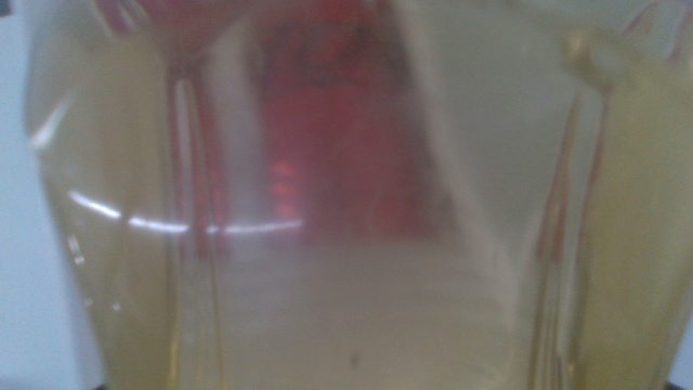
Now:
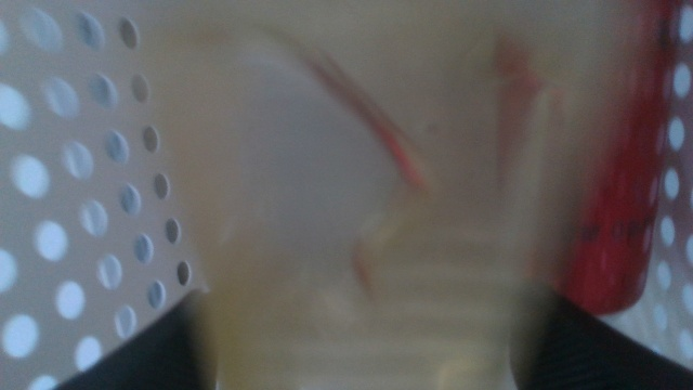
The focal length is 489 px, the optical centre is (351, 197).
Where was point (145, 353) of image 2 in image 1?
on the gripper
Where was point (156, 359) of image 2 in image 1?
on the gripper
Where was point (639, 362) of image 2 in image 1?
on the gripper
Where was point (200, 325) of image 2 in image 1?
on the gripper
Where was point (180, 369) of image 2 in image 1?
on the gripper
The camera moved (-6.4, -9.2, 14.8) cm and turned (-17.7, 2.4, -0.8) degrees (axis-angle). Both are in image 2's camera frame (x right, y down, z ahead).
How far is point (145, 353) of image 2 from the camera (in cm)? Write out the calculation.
In image 1: it moves with the camera, so can't triangulate
Estimated depth ≈ 8.5 cm
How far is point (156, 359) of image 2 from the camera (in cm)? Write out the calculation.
In image 1: it moves with the camera, so can't triangulate
Estimated depth ≈ 8.5 cm
